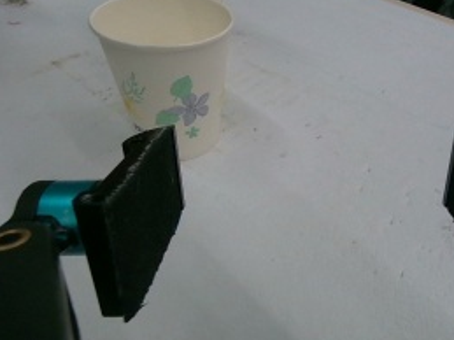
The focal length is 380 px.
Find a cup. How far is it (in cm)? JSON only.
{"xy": [162, 30], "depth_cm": 23.1}
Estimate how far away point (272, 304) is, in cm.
17.4
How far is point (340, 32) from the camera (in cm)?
39.1
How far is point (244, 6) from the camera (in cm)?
42.2
